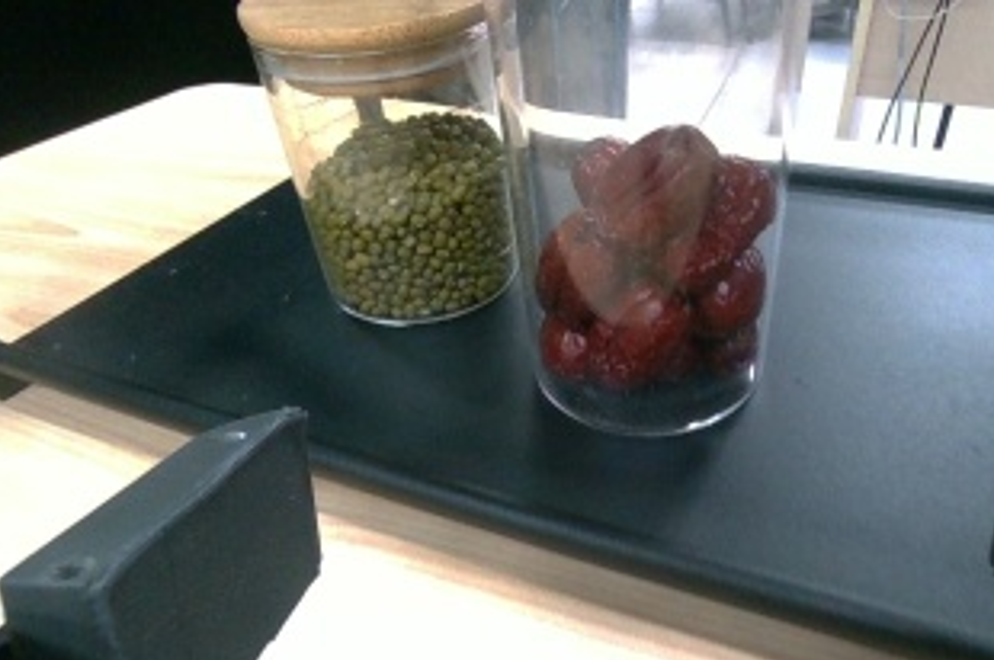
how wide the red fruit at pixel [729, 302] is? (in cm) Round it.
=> about 2cm
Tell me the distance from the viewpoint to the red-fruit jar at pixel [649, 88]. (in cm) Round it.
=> about 13cm
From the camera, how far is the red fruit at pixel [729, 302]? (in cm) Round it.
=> about 16cm
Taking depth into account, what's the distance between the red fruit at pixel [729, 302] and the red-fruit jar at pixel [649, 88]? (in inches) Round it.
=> about 2in
